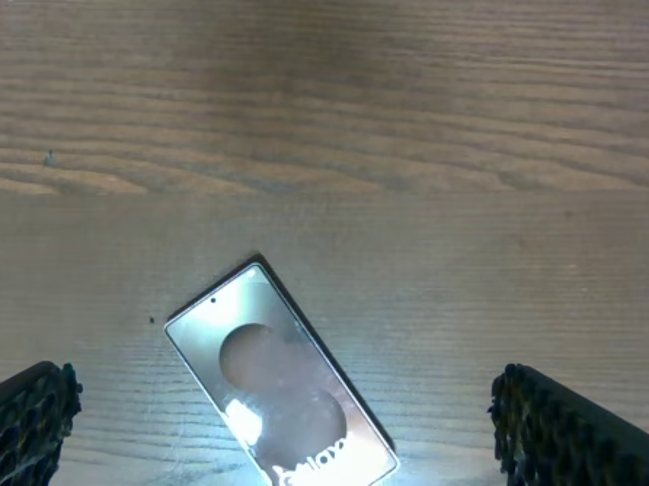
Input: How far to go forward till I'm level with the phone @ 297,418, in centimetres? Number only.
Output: 14.8
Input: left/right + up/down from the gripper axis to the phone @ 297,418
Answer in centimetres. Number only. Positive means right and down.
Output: [0.8, 17.5]
